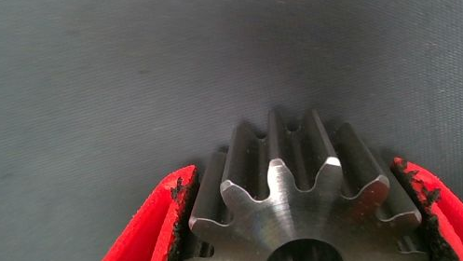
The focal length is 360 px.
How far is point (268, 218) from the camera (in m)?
0.07
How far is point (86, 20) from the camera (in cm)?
8.9
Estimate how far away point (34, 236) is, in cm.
10.7
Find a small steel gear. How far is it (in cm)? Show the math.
Pixel: (302, 222)
Endpoints: (193, 210), (417, 210)
Apparent size = 417 - 193 = 224 px
Real size ≈ 4.5 cm
Depth = focal length * real size / apparent size = 360 * 4.5 / 224 = 7.2 cm
